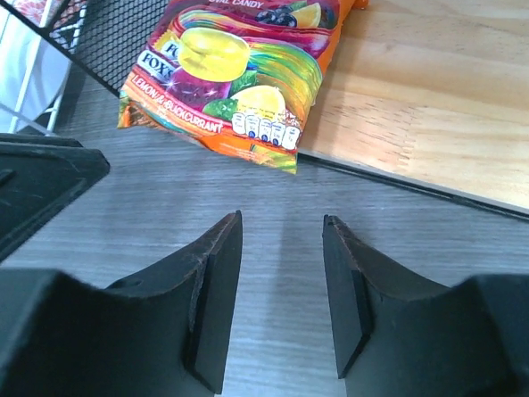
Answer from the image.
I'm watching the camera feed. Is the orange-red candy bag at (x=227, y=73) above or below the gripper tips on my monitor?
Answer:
Above
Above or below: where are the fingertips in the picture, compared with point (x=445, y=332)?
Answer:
Above
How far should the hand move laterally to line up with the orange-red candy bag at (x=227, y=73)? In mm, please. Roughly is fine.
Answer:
31 millimetres left
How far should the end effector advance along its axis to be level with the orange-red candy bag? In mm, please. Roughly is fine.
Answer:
Roughly 88 millimetres
